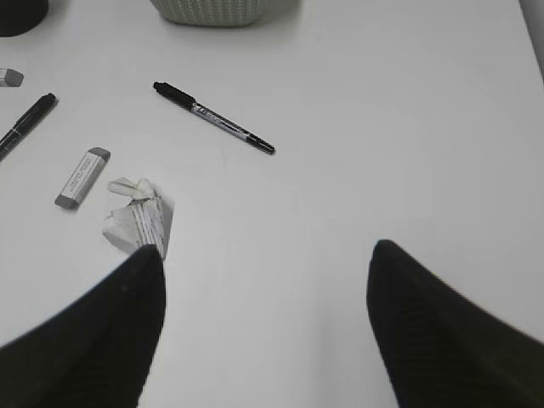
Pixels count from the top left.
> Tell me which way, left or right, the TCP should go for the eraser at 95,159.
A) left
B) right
A)
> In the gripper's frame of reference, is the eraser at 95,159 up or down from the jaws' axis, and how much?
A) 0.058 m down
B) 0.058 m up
A)
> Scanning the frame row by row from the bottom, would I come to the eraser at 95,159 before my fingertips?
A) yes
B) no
B)
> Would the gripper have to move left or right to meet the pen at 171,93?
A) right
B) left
B)
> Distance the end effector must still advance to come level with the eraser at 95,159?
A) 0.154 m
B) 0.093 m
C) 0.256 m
C)
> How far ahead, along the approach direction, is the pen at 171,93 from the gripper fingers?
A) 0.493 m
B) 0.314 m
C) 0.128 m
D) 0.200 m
B)
